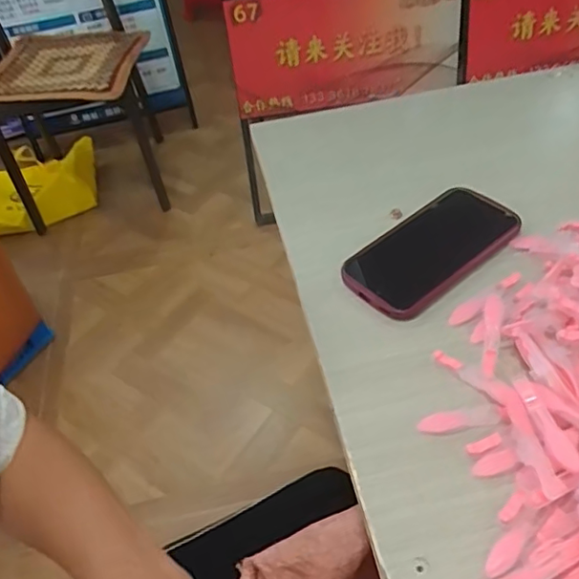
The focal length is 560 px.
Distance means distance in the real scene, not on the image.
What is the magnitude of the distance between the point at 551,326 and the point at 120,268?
1.337 metres

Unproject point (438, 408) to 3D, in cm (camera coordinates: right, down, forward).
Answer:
(10.6, 8.5, 39.5)

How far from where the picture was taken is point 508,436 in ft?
1.213

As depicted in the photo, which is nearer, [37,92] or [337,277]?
[337,277]

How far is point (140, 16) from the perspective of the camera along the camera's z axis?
5.784ft

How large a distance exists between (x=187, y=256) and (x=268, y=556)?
3.793 ft

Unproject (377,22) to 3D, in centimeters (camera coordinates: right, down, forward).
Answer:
(20.9, -63.0, 131.3)

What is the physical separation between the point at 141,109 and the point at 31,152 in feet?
1.368

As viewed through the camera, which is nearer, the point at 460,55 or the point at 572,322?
the point at 572,322

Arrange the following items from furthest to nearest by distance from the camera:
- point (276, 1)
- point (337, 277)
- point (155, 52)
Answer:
point (155, 52)
point (276, 1)
point (337, 277)

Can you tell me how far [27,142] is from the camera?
1.864 m

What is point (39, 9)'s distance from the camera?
5.508 ft

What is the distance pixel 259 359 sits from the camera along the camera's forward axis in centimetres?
134.3

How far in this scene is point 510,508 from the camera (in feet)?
1.118

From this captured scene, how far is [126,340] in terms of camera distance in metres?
1.434

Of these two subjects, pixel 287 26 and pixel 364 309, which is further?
pixel 287 26

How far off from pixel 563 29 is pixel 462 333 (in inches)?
49.53

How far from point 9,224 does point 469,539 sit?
172.0 cm

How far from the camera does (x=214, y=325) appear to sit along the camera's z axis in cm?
143.5

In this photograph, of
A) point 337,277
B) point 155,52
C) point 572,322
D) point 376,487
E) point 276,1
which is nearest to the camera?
point 376,487

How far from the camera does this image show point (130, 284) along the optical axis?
5.071 feet

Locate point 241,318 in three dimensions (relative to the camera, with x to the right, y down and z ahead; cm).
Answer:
(-12.3, 7.5, 142.3)

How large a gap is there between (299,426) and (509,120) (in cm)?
79.9
